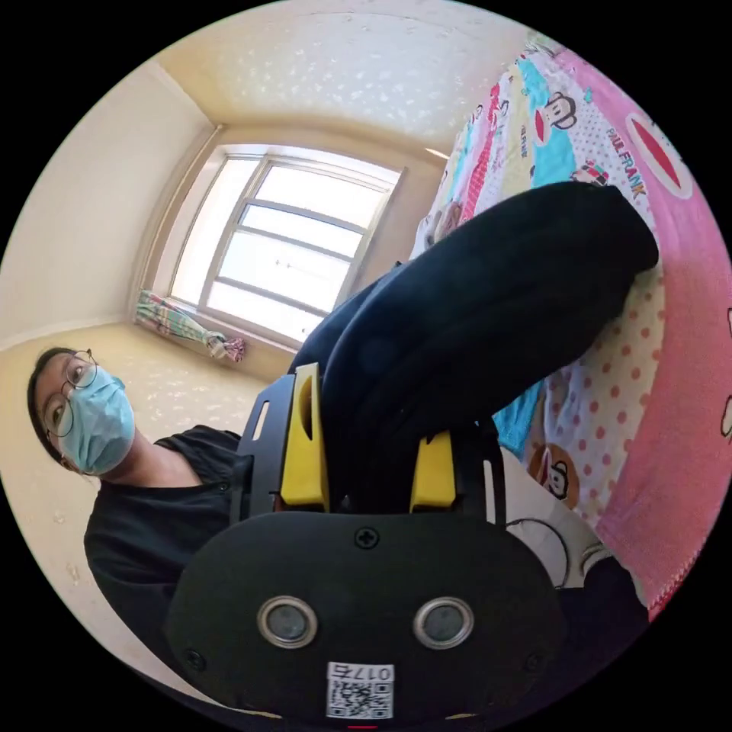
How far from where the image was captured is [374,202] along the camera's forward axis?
1.578 meters

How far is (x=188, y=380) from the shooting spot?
1146mm

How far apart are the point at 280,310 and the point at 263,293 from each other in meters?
0.229

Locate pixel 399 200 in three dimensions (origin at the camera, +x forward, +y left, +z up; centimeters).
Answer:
(134.1, -25.3, 135.4)

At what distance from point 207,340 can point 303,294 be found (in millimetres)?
895

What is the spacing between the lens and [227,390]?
4.255 feet

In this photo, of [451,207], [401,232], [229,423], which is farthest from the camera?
[401,232]

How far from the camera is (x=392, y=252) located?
4.761ft

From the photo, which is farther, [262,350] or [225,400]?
[262,350]

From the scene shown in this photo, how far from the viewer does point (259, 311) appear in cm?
172.0

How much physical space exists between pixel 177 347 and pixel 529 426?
2.243 m

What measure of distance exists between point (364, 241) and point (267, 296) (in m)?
0.971

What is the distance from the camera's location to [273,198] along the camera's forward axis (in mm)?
1477

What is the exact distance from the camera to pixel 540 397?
167 millimetres

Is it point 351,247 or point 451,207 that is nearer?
point 451,207

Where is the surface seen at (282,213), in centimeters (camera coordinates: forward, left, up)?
(152.3, 76.7, 144.4)

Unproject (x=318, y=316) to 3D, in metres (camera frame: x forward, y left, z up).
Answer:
(1.780, 0.423, 0.492)

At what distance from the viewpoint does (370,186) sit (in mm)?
1515

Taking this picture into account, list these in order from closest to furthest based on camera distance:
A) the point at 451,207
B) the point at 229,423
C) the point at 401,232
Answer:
the point at 451,207 → the point at 229,423 → the point at 401,232

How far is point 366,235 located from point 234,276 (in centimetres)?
125.1

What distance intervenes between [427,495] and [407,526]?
1.7cm

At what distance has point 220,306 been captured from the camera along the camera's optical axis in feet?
5.487

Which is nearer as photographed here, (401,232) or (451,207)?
(451,207)
